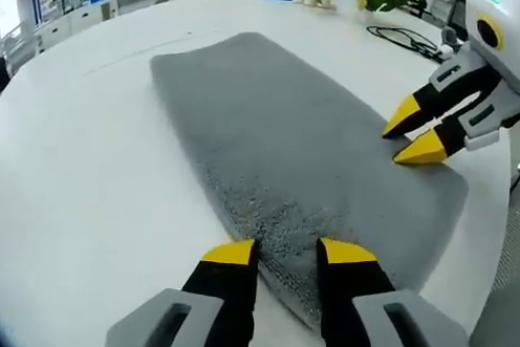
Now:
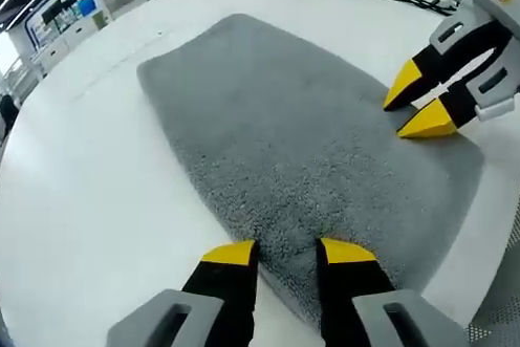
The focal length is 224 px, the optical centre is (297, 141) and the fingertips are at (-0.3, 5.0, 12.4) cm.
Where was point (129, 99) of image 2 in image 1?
[137, 89]
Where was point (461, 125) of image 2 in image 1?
[451, 153]
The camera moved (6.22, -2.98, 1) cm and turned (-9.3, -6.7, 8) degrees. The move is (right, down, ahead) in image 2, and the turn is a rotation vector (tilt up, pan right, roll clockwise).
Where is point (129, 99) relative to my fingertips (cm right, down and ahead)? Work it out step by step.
Match in image 1: (137, 89)
Lens distortion: too large to triangulate
Estimated depth ≈ 23.2 cm
Right of the camera ≈ -22.4 cm
Down from the camera ≈ -5.7 cm
From the fingertips = (right, down, depth) - fingertips = (-22.4, -5.7, 23.2) - (-0.3, 5.0, 12.4) = (-22.1, -10.7, 10.8) cm
Would the fingertips close on that exact spot? no
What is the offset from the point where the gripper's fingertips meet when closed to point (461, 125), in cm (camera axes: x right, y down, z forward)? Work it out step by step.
Match in image 1: (451, 153)
Lens distortion: too large to triangulate
Estimated depth ≈ 13.0 cm
Right of the camera ≈ 12.0 cm
Down from the camera ≈ -1.2 cm
From the fingertips = (right, down, depth) - fingertips = (12.0, -1.2, 13.0) - (-0.3, 5.0, 12.4) = (12.3, -6.2, 0.6) cm
Would the fingertips close on that exact spot? no
